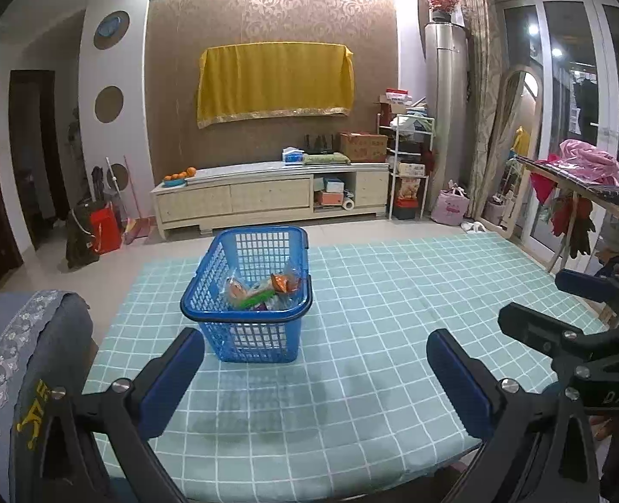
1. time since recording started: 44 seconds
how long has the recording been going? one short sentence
it's been recording for 44 seconds.
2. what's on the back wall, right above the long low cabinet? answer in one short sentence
it's a yellow cloth with a light trim along its bottom edge.
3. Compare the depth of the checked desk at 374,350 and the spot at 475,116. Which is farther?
When the checked desk at 374,350 and the spot at 475,116 are compared by camera distance, the farther is the spot at 475,116.
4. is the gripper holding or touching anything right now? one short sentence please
no, the jaws are open and not holding or touching anything.
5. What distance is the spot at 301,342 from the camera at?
Along the camera's viewing axis, the spot at 301,342 is 0.42 m out.
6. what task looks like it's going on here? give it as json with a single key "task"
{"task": "moving items into or out of a blue basket on a table"}
